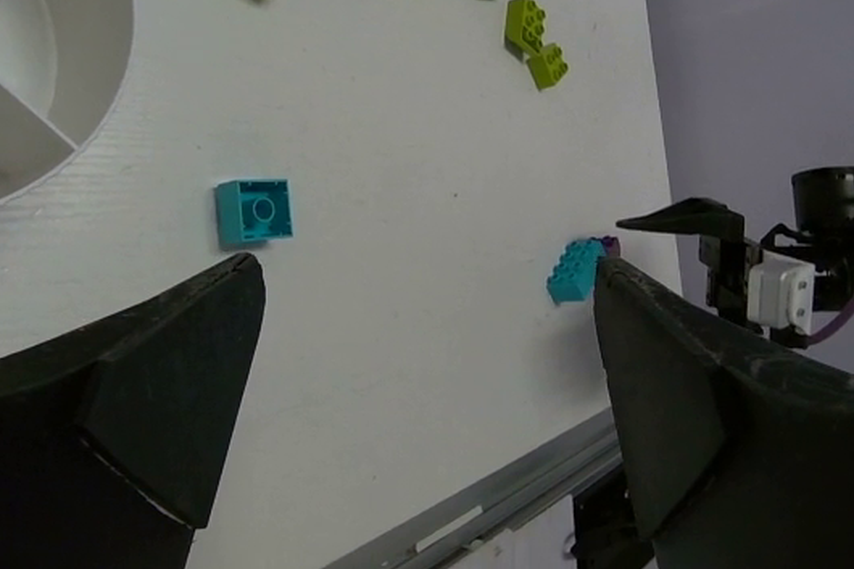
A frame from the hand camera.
[request] To make more packing room between the gripper and the teal plastic brick seen at (x=255, y=211), which direction should the teal plastic brick seen at (x=255, y=211) be pushed, as seen from the camera, right or left?
[reply] left
[request] In the camera's view, which direction should the gripper travel to reach the teal plastic brick seen at (x=255, y=211), right or left?
[reply] left
[request] Was the camera aimed too far right to have the round white divided dish seen at (x=36, y=39) centred?
[reply] yes
